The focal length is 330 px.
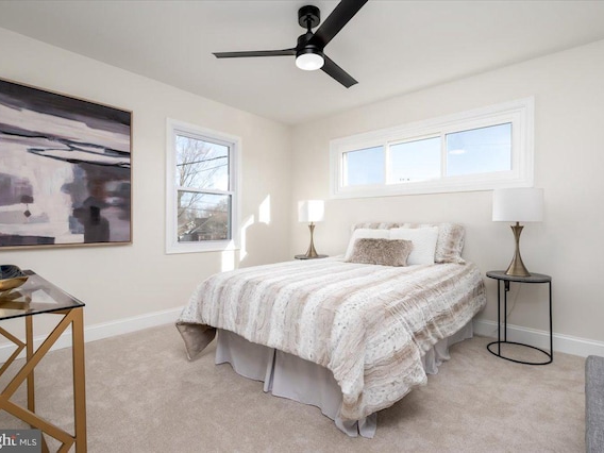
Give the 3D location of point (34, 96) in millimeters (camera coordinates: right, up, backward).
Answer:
(-2164, 1056, -2682)

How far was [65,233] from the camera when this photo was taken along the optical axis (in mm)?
2849

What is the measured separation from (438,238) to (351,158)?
1.69 meters

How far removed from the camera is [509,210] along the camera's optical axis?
2.54m

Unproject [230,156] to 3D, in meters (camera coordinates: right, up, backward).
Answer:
(-0.94, 0.91, -4.29)

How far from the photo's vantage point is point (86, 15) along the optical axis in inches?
94.4

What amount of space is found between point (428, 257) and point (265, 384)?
1.85 metres

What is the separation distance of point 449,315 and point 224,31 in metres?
2.73

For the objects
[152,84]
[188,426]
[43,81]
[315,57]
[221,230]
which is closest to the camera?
[188,426]

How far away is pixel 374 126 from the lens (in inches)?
157

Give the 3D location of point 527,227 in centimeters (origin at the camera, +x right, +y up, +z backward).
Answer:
(205, 0, -291)

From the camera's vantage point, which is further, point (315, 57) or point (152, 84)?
point (152, 84)

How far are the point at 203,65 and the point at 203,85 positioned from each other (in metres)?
0.45

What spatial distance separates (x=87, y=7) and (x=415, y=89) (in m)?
3.02

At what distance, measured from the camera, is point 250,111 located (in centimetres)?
432

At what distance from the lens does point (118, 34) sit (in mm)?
2626

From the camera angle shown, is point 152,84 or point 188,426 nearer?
point 188,426

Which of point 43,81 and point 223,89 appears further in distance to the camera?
point 223,89

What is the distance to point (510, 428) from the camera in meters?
1.68

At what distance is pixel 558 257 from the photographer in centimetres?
276

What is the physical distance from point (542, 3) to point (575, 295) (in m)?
2.26

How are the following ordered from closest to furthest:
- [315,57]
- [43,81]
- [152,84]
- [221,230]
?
[315,57] < [43,81] < [152,84] < [221,230]

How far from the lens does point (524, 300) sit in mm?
2933
